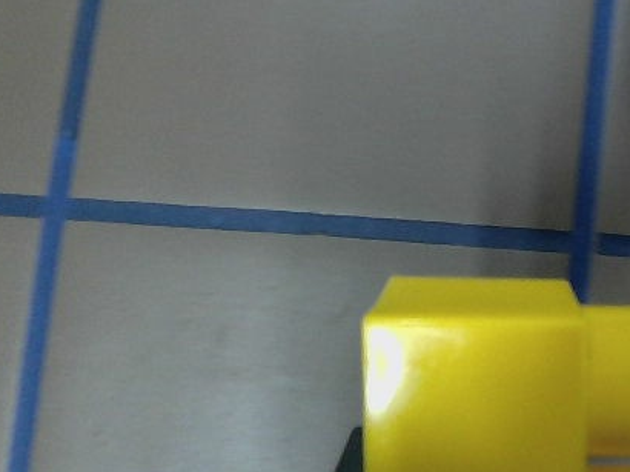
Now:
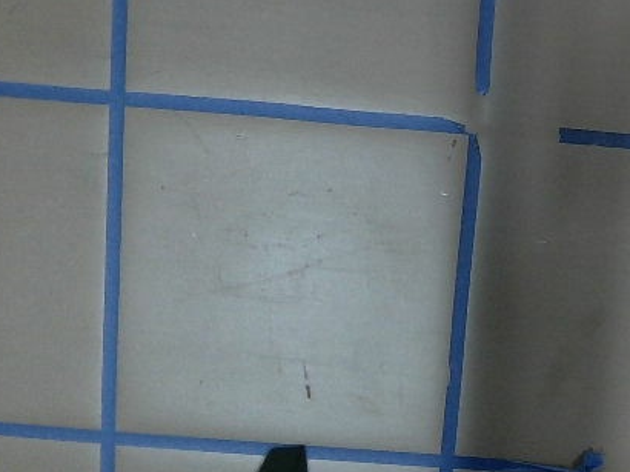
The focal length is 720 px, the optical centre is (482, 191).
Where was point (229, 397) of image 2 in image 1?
out of view
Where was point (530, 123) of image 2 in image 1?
out of view
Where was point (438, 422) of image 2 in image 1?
out of view
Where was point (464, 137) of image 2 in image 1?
out of view
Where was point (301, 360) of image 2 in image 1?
out of view
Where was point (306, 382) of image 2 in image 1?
out of view
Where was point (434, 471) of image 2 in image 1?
out of view
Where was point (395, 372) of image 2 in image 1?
out of view
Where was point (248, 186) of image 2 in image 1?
out of view
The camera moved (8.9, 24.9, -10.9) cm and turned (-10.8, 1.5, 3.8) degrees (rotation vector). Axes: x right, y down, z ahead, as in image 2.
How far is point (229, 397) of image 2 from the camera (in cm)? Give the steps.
Match in image 1: out of view, so can't triangulate
Depth: about 50.7 cm
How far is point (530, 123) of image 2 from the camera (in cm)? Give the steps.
Match in image 1: out of view, so can't triangulate
Depth: about 48.1 cm
